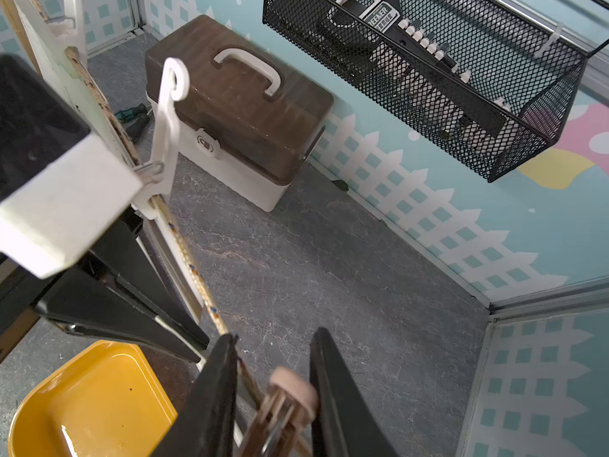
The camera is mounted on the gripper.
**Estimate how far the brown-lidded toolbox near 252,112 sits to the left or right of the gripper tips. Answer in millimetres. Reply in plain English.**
The side offset from the fingertips to the brown-lidded toolbox near 252,112 works out to 33 millimetres left.

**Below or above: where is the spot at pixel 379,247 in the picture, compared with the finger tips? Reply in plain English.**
In the picture, the spot at pixel 379,247 is above the finger tips.

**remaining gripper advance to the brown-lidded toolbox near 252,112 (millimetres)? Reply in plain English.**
Ignoring sideways offset, the brown-lidded toolbox near 252,112 is ahead of the fingertips along the tool axis by 418 millimetres.

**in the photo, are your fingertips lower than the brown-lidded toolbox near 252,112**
Yes.

